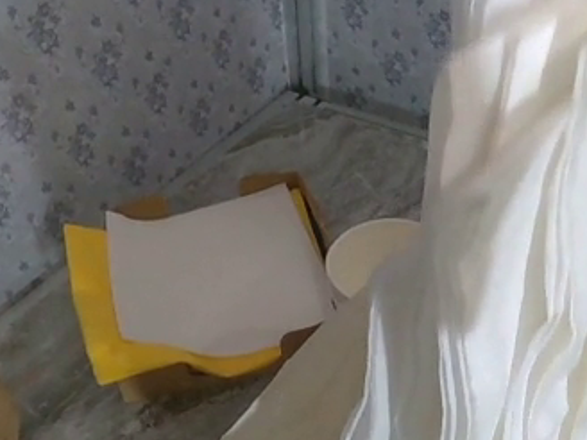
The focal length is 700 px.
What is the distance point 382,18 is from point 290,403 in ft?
2.317

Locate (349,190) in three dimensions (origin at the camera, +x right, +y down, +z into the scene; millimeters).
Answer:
(62, -32, 801)

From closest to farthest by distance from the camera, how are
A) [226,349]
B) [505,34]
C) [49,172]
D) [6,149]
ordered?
[505,34] → [226,349] → [6,149] → [49,172]

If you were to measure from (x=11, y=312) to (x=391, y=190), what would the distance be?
0.427 m

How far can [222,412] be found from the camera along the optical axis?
58.4 centimetres

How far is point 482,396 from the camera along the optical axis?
0.440 ft

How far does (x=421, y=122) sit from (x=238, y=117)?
0.243 metres

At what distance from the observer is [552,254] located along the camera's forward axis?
121mm

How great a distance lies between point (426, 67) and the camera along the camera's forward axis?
914mm

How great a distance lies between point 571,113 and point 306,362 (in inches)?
8.08

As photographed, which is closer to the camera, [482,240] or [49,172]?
[482,240]

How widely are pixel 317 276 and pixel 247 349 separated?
0.324 feet

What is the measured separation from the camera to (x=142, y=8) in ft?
2.446

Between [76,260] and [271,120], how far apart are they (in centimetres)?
38.2

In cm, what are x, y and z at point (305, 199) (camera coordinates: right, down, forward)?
(1.1, -2.0, 72.4)

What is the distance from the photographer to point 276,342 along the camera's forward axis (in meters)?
0.581

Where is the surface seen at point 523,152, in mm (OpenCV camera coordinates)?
(34, -10, 108)

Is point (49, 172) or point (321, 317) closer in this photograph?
point (321, 317)

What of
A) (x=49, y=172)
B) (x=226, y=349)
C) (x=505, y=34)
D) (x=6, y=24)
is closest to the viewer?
(x=505, y=34)

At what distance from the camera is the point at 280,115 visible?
3.096ft

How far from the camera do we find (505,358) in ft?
0.427

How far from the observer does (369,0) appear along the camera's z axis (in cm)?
90.6
